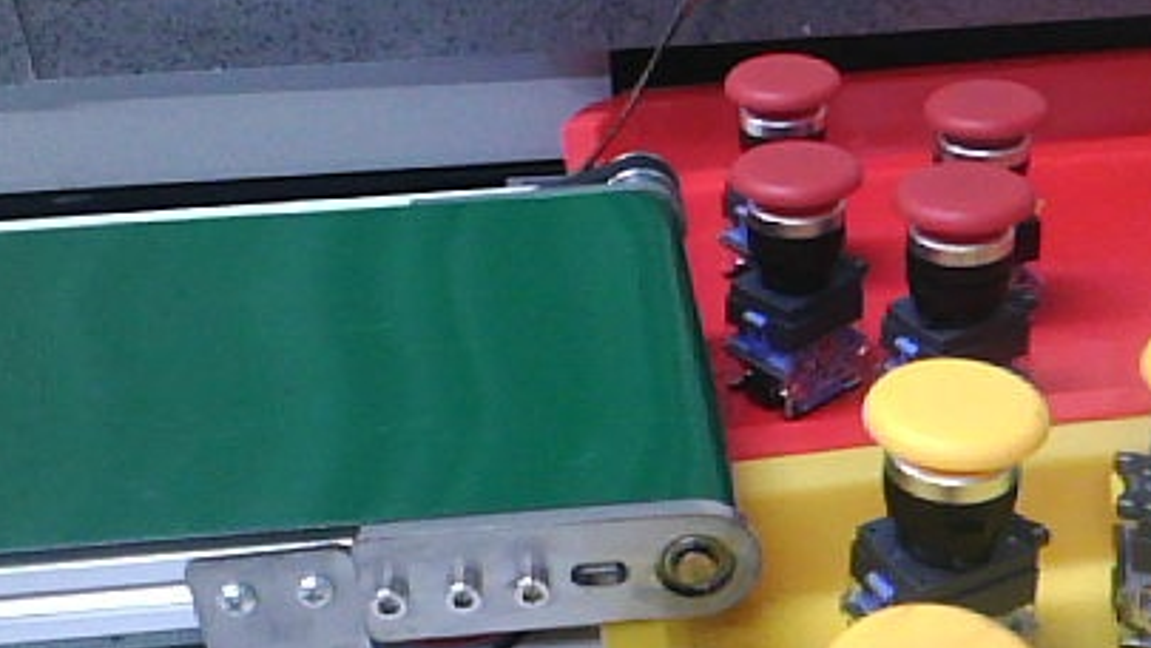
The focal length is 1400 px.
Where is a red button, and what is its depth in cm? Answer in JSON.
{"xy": [782, 177], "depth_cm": 39.4}
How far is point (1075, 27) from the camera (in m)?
0.569
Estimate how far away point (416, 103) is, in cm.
56.5
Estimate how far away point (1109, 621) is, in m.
0.344
